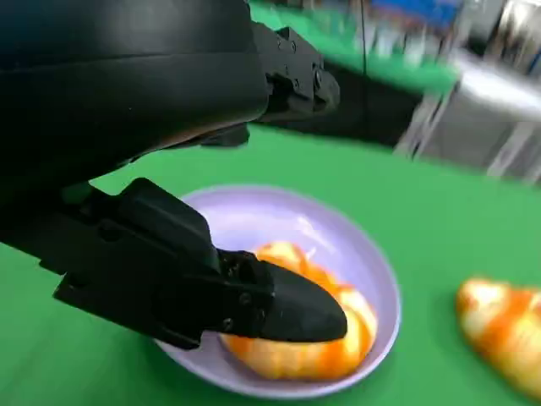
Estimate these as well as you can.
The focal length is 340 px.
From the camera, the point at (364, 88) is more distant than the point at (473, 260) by 537 mm.
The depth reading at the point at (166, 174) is 359 mm.
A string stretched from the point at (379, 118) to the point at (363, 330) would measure 836 mm.
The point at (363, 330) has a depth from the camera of 204 mm.
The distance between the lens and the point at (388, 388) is 219 mm.
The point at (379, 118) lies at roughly 938 mm from the camera.
